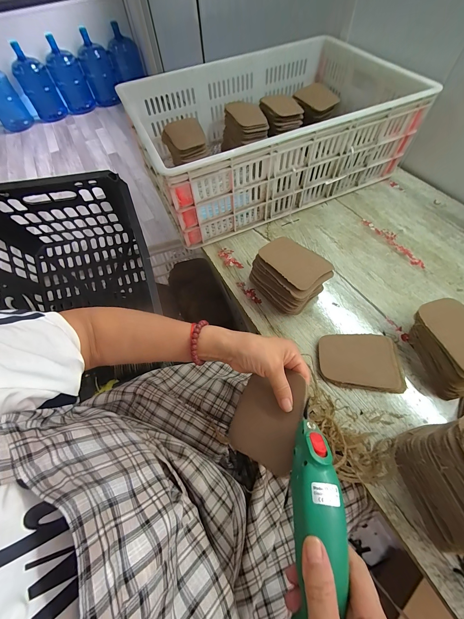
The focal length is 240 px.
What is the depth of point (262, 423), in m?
0.302
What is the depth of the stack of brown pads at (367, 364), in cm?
39.8
